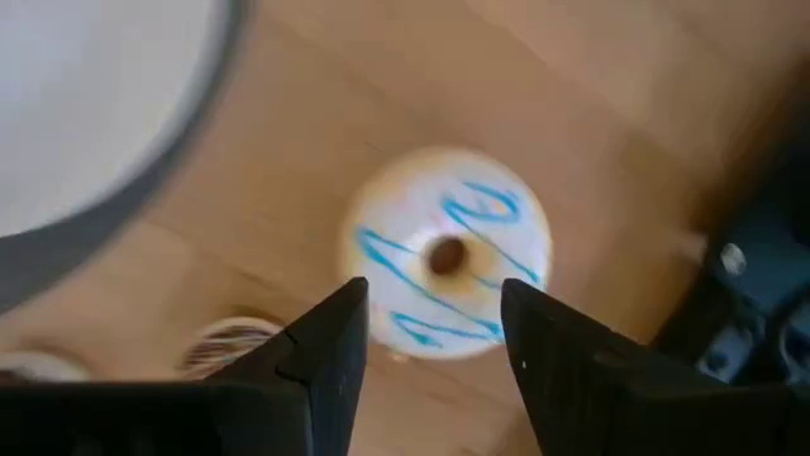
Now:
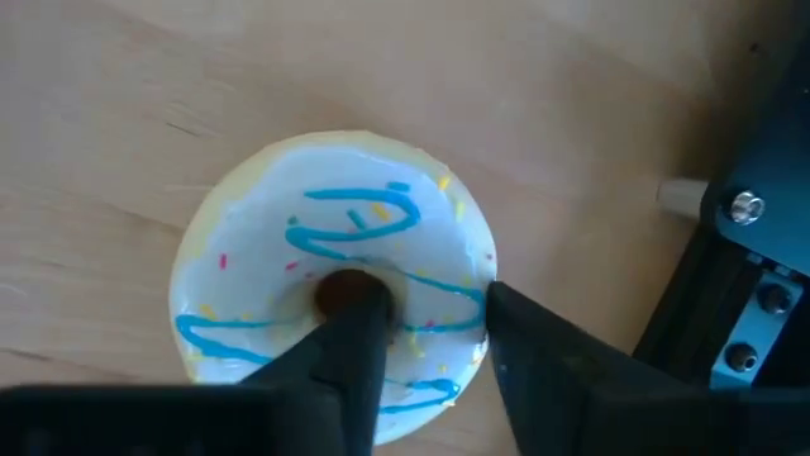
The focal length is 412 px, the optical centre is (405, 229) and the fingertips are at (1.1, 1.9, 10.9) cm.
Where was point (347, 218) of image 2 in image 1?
[478, 203]
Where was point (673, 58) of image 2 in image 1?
[693, 152]
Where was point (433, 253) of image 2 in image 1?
[519, 244]
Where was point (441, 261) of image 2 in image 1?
[521, 250]
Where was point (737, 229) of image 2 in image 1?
[727, 276]
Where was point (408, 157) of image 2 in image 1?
[520, 185]
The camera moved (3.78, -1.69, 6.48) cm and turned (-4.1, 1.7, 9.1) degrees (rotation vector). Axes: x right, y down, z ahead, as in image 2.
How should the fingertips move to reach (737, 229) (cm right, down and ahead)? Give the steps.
In image 1: (727, 276)
Lens distortion: small
With the camera's turn undone = (727, 276) rotated by (4.1, -1.7, -9.1) degrees = (708, 196)
Parallax in y = 196 − 229 = -33 px
Pixels from centre = 196 − 229 = -33 px
Depth = (focal length × move down − pixels from centre × move ahead) ÷ parallax = (412 × (-1.69) − (-33) × 6.48) ÷ (-33) = (-696.28 − (-213.84)) ÷ (-33) = -482.44 ÷ (-33) = 14.6 cm
Right of the camera = (x − centre x) × depth ÷ focal length = (737 − 405) × 14.6 ÷ 412 = 11.8 cm
Down from the camera = (y − centre y) × depth ÷ focal length = (229 − 229) × 14.6 ÷ 412 = 0.0 cm
From the fingertips = (right, down, depth) − fingertips = (11.8, 0.0, 14.6) − (1.1, 1.9, 10.9) = (10.7, -1.9, 3.7) cm
Is that point where the fingertips would close? no
